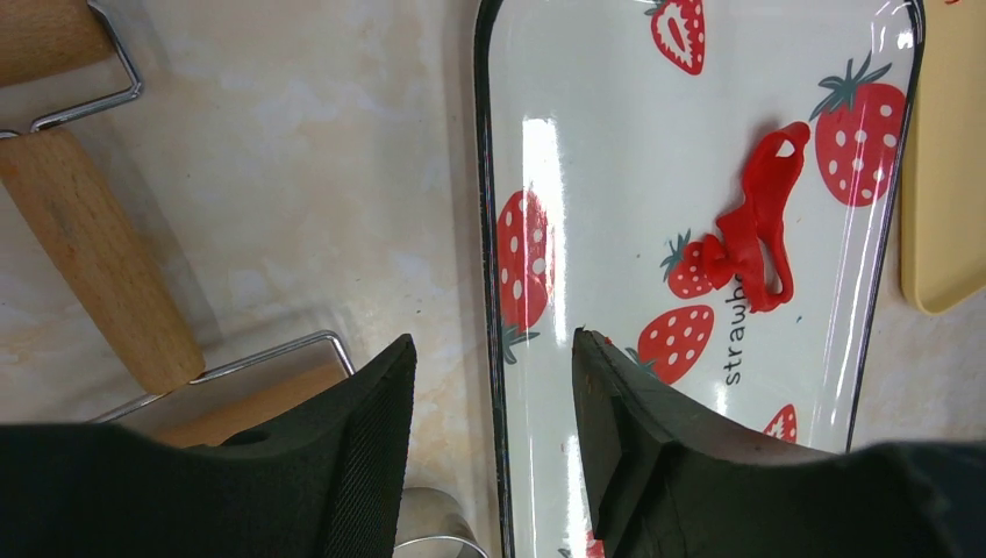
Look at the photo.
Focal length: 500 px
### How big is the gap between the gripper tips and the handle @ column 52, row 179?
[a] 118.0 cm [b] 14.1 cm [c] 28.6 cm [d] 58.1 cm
[b]

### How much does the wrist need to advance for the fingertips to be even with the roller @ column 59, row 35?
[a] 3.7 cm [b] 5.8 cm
[b]

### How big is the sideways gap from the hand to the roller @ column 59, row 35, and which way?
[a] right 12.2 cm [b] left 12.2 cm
[b]

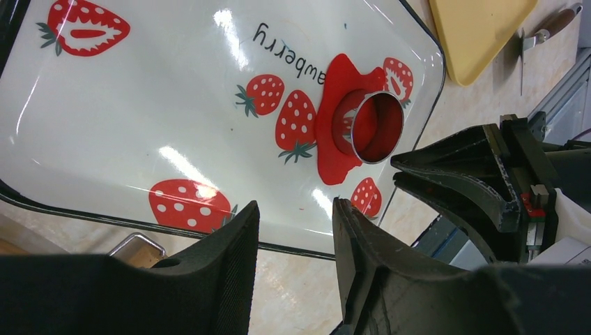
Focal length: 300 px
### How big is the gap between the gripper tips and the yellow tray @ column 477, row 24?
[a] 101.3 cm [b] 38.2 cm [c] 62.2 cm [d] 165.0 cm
[b]

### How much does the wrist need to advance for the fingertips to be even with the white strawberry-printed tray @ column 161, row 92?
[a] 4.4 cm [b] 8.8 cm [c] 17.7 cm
[b]

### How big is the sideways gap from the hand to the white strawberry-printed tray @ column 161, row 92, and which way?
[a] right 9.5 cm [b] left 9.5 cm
[b]

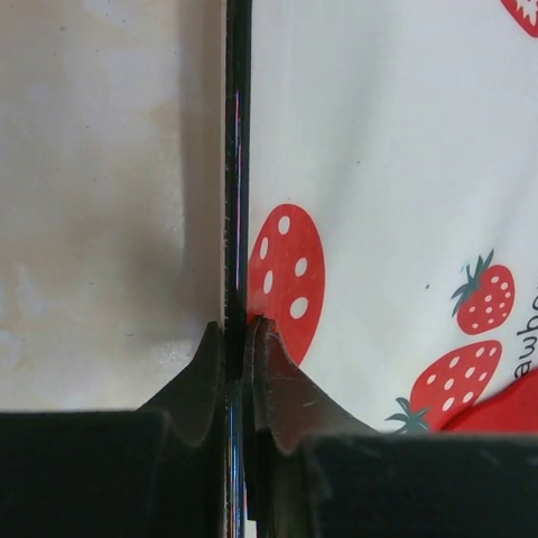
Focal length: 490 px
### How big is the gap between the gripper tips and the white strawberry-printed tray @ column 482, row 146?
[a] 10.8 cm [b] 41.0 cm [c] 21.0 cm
[a]

